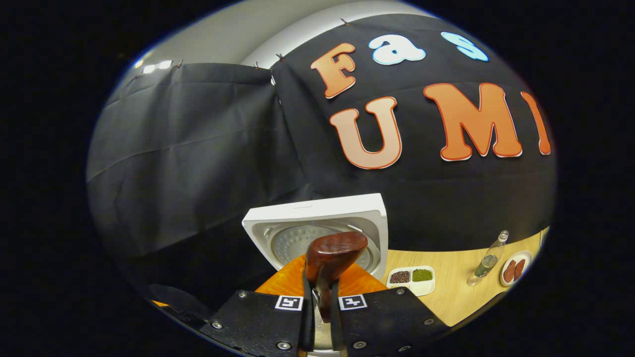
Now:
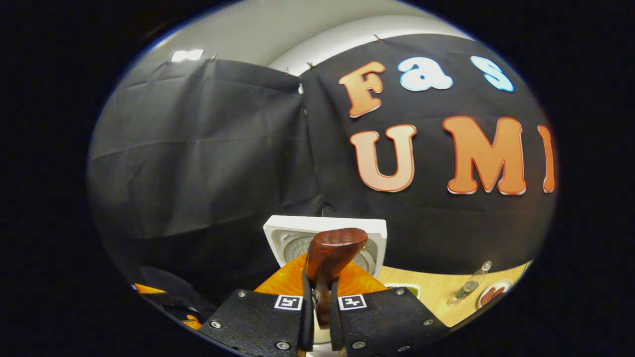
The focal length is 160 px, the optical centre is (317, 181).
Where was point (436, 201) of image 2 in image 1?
[431, 172]
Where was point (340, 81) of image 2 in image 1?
[311, 66]
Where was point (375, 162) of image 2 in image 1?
[359, 139]
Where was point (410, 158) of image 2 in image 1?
[395, 130]
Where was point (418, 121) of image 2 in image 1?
[397, 93]
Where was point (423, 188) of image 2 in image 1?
[414, 160]
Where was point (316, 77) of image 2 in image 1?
[286, 67]
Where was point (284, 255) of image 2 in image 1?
[271, 249]
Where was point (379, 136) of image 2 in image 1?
[359, 113]
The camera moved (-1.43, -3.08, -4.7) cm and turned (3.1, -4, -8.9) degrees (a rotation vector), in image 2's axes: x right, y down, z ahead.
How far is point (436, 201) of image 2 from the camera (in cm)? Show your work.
Match in image 1: (431, 172)
Lens distortion: too large to triangulate
Estimated depth ~ 48.0 cm
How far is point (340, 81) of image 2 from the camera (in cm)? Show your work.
Match in image 1: (311, 66)
Lens distortion: too large to triangulate
Estimated depth ~ 72.7 cm
